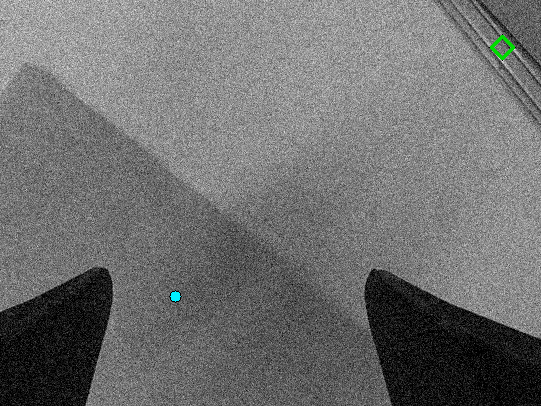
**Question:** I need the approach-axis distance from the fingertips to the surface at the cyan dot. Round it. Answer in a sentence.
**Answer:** Only counting the approach direction, the surface at the cyan dot is forward of the fingertip plane by 4cm.

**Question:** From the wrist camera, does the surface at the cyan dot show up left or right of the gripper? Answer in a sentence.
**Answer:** For alignment with the surface at the cyan dot, the direction of travel is left.

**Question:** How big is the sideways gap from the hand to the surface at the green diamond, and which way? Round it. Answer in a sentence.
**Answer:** The left-right offset of the surface at the green diamond with respect to the end effector is 18cm to the right.

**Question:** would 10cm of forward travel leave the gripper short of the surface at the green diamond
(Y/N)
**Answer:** Y

